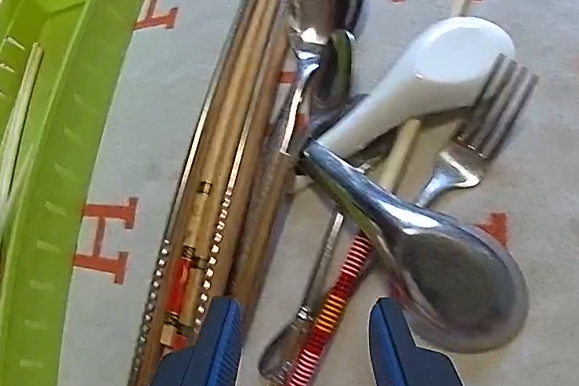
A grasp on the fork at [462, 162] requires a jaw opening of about 1.9 centimetres.
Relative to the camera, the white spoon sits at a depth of 18.3 centimetres.
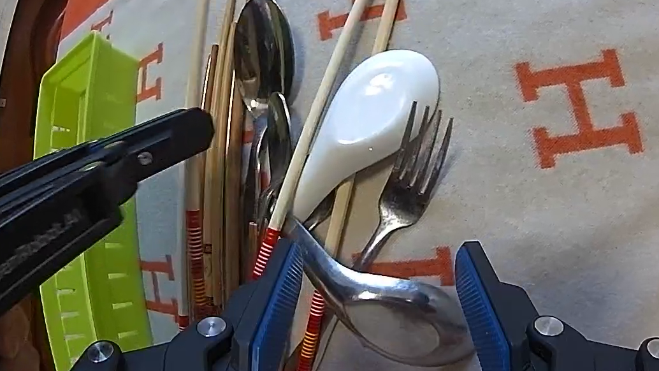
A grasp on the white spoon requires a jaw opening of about 3.2 centimetres.
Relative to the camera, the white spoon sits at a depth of 15.8 centimetres.
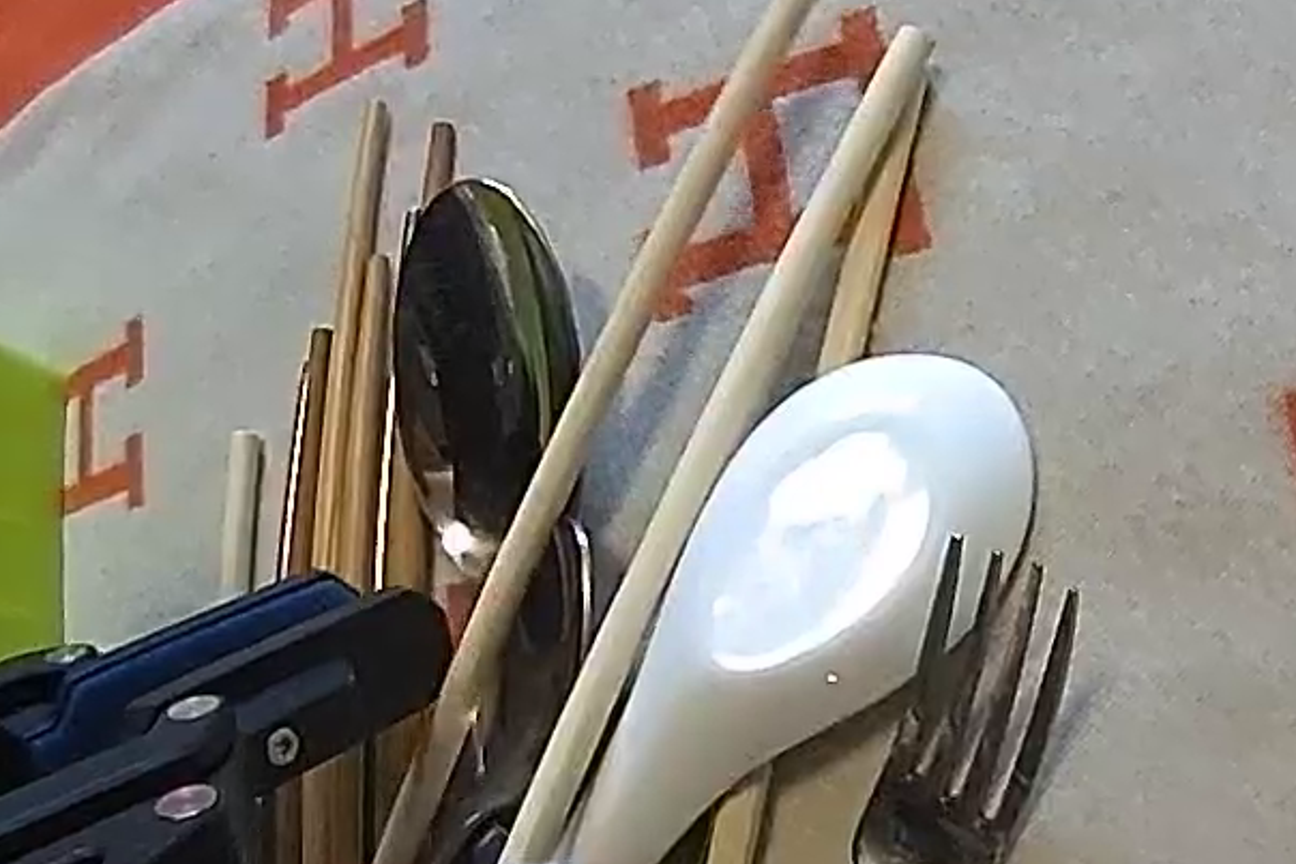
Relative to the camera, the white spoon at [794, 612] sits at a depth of 16.8 centimetres.
